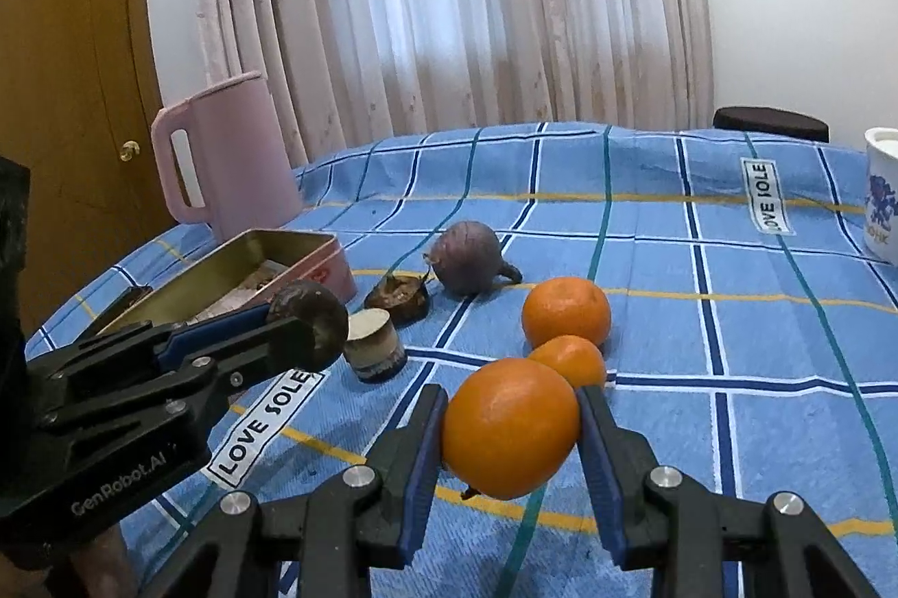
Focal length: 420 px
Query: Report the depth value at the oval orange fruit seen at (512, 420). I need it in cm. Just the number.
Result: 9.7
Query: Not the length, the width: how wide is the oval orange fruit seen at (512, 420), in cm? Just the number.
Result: 3.3
